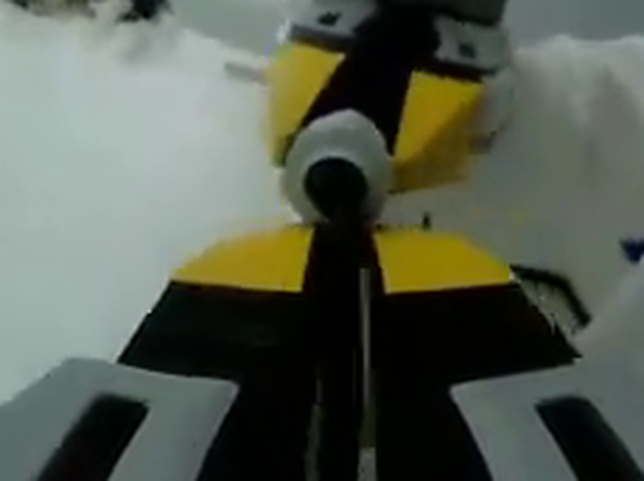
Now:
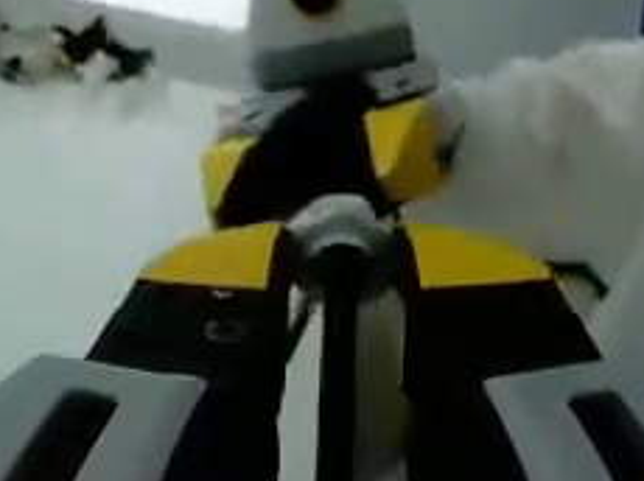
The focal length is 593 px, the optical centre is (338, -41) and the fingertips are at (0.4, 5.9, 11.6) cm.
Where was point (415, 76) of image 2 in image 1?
[483, 48]
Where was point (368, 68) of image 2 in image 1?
[446, 13]
